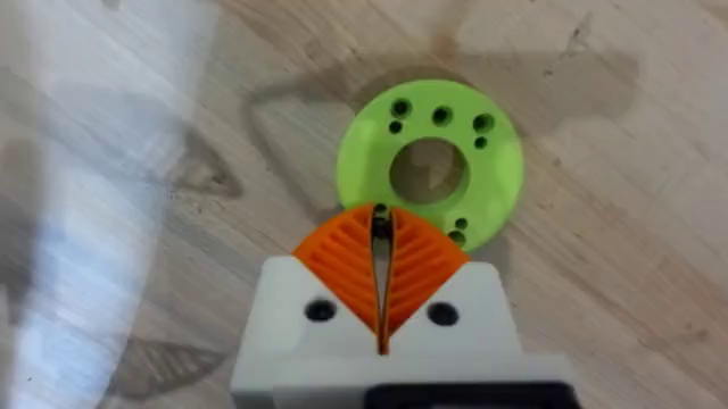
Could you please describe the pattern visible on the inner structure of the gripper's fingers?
The fingers have a series of slanted, parallel ribs.
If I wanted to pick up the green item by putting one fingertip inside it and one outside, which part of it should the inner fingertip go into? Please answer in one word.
Hole
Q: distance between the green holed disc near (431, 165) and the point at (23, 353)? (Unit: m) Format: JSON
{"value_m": 0.268}
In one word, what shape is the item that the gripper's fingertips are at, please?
Ring
